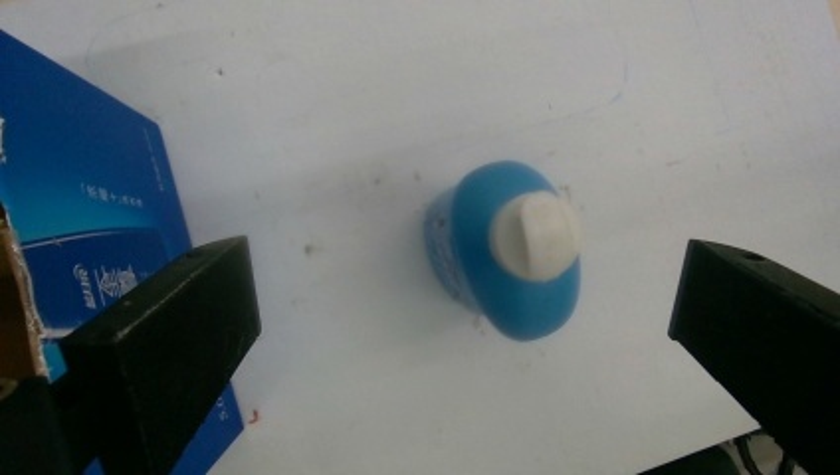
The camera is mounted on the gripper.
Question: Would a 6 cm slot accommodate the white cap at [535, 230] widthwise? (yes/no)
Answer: yes

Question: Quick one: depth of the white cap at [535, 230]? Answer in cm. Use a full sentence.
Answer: The depth of the white cap at [535, 230] is 15 cm.

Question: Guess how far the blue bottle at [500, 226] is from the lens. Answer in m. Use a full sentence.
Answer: The blue bottle at [500, 226] has a depth from the camera of 0.16 m.

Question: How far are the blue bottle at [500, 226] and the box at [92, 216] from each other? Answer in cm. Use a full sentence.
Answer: The distance from the blue bottle at [500, 226] to the box at [92, 216] is 21 cm.

